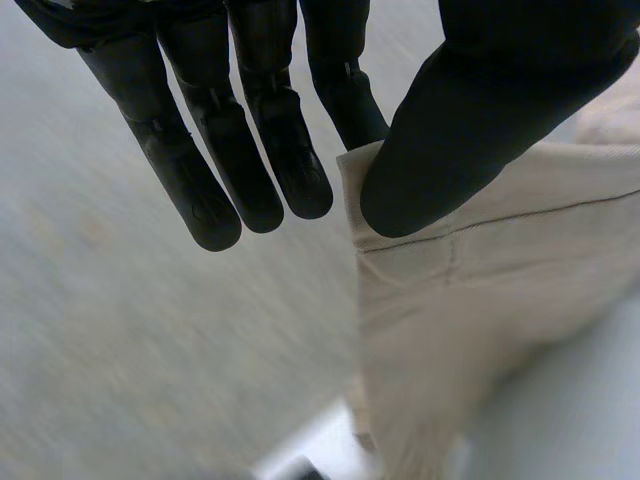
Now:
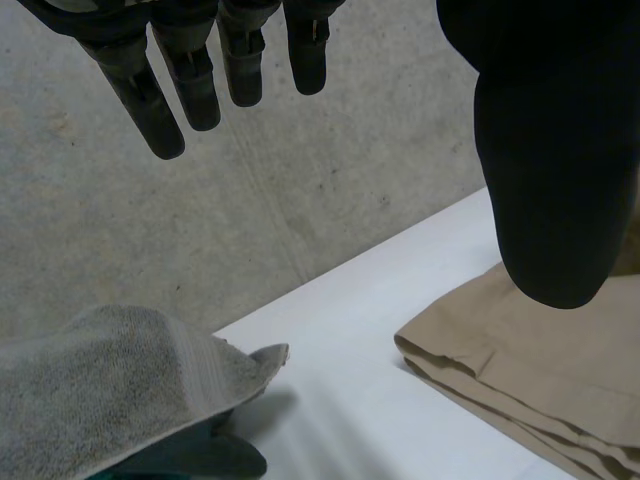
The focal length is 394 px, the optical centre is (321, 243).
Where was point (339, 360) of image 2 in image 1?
out of view
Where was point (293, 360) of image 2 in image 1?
out of view
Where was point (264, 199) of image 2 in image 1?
[318, 271]
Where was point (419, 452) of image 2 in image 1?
out of view
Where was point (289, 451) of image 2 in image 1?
out of view
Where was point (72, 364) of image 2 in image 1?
out of view
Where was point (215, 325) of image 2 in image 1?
[283, 430]
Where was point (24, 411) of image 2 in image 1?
out of view
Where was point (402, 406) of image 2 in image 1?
out of view
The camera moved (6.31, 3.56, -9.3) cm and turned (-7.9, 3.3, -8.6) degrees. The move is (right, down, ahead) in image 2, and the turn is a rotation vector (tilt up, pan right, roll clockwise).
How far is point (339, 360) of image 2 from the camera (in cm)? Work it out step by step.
Same point in image 1: out of view, so can't triangulate
Estimated depth ≈ 41.4 cm
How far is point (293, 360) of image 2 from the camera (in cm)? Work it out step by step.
Same point in image 1: out of view, so can't triangulate
Estimated depth ≈ 45.6 cm
